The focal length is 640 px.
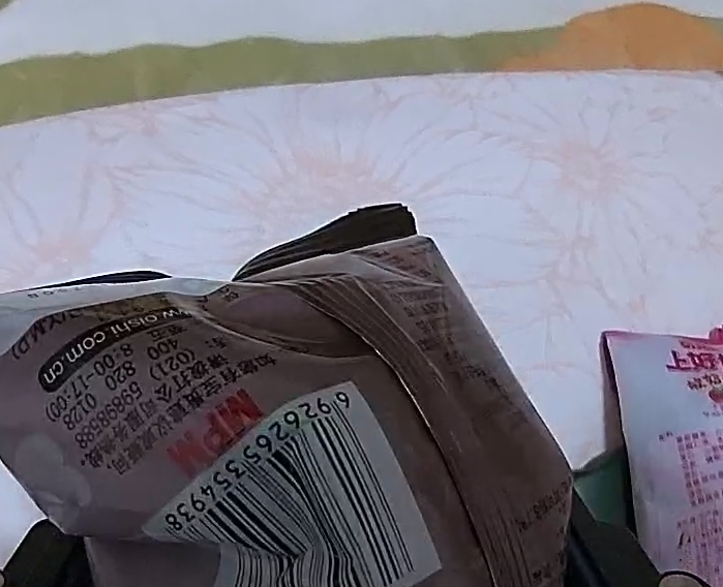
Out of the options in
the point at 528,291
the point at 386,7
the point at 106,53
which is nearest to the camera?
the point at 528,291

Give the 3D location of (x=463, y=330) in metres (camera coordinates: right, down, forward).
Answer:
(0.016, 0.006, 0.097)

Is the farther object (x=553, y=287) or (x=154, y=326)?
(x=553, y=287)

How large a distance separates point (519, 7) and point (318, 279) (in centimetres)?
46.4

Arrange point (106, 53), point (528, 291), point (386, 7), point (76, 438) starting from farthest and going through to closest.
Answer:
point (386, 7), point (106, 53), point (528, 291), point (76, 438)

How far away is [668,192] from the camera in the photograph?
216 mm

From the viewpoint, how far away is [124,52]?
37.2 cm

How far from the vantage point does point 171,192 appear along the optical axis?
17.7 centimetres

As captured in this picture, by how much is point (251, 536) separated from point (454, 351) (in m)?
0.040

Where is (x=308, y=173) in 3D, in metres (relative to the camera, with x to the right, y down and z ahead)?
(-0.016, -0.036, 0.187)

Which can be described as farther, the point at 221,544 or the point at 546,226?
the point at 546,226

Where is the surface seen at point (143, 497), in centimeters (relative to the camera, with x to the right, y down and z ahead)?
(-2.6, 2.5, 7.1)

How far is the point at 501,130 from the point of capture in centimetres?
20.6

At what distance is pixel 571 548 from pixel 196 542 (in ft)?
0.189

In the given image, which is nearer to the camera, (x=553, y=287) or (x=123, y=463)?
(x=123, y=463)

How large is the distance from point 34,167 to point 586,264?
0.176 metres

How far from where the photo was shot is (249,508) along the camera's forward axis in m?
0.072

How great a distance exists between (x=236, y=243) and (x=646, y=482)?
134mm

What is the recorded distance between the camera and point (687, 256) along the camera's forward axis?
8.27 inches

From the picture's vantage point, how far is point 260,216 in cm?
18.0

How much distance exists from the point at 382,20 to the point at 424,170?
29.3 centimetres

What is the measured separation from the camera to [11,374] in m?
0.071

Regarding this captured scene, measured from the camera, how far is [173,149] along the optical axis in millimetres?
182
